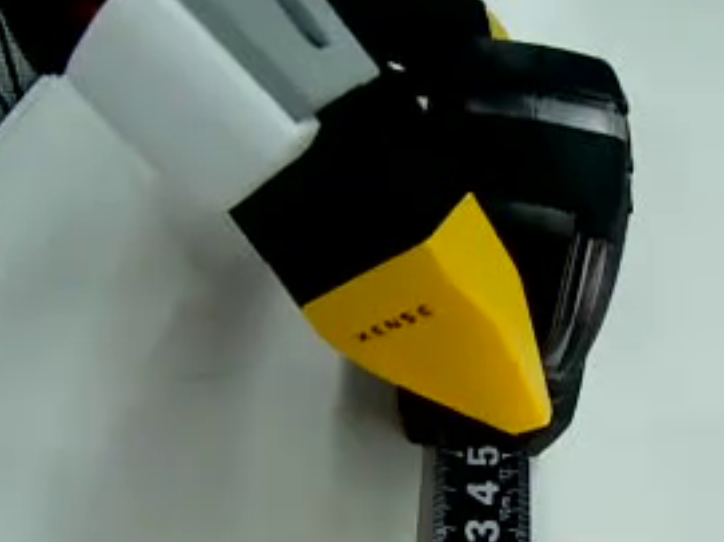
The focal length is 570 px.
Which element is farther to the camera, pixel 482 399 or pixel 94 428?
pixel 94 428

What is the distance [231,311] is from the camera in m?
0.178

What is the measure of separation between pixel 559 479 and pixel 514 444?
0.023 metres

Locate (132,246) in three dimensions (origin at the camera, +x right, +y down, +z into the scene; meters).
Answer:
(-0.087, -0.011, 0.201)

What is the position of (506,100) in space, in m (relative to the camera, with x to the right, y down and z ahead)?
(0.026, -0.033, 0.102)

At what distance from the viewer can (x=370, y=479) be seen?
0.139m

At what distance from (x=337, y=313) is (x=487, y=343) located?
2.3cm

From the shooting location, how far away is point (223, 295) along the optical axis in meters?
0.183

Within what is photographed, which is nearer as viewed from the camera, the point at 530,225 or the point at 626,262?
the point at 530,225

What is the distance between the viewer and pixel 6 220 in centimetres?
22.4

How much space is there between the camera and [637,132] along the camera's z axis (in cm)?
22.9

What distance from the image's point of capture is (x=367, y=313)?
0.083m

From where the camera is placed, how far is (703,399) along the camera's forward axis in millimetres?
143

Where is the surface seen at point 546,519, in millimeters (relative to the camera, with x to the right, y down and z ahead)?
(45, 63, 127)

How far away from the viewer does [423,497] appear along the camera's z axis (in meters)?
0.135

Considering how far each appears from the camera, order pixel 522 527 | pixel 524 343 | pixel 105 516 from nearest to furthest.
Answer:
pixel 524 343 < pixel 522 527 < pixel 105 516

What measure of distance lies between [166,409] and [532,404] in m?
0.111

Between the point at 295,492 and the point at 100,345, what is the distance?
8.6 cm

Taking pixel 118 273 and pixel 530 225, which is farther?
pixel 118 273

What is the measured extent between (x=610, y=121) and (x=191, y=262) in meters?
0.145

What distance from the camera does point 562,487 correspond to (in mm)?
132

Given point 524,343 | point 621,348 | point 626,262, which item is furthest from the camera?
point 626,262

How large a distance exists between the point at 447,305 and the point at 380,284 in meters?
0.010
